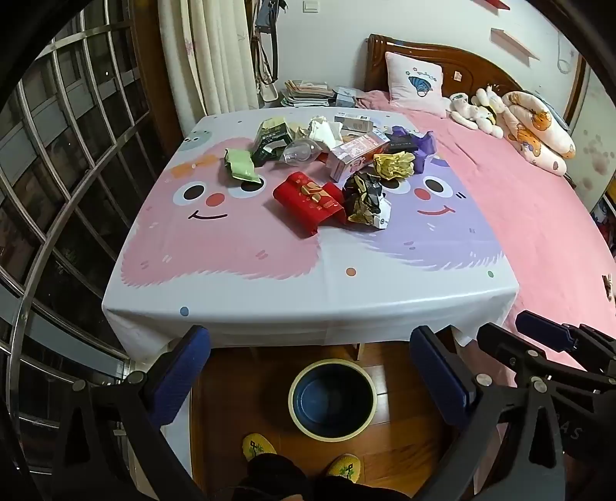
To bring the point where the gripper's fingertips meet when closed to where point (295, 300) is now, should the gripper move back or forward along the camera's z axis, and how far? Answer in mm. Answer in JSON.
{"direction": "forward", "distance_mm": 140}

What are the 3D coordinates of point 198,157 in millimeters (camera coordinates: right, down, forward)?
(-242, -231, 457)

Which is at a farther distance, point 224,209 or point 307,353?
point 307,353

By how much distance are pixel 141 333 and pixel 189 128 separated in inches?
26.44

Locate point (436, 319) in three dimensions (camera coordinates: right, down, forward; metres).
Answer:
(0.187, 0.085, 0.298)

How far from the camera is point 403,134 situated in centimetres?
43.7

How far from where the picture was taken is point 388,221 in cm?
32.9

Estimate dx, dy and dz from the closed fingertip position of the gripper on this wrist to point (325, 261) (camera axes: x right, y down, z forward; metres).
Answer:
(0.025, -0.034, 0.171)

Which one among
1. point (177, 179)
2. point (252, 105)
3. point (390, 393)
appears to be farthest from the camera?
point (252, 105)

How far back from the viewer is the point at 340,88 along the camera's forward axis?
1109mm

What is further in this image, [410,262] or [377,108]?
[377,108]

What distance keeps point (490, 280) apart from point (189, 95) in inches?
35.42

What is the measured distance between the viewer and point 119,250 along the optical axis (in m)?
0.52

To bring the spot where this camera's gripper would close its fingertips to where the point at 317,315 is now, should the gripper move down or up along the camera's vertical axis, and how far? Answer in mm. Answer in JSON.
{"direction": "down", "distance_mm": 27}

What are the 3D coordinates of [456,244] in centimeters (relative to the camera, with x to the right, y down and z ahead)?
(23.4, -2.5, 31.8)

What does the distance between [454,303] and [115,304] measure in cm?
47.6

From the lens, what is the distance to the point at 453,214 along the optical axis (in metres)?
0.36

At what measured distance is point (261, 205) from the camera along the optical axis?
360mm

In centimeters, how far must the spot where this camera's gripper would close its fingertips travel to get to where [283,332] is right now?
16.7

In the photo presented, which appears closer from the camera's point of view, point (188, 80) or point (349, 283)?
point (349, 283)

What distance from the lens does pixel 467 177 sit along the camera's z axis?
0.67m

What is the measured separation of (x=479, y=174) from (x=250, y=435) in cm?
127.6

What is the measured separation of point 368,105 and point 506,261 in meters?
1.12

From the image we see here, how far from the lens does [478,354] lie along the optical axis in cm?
46.2

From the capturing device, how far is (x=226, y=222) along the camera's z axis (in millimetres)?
340

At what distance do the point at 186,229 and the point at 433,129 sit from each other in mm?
1094

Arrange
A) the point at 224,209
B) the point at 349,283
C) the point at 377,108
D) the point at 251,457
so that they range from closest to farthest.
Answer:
the point at 349,283, the point at 224,209, the point at 251,457, the point at 377,108
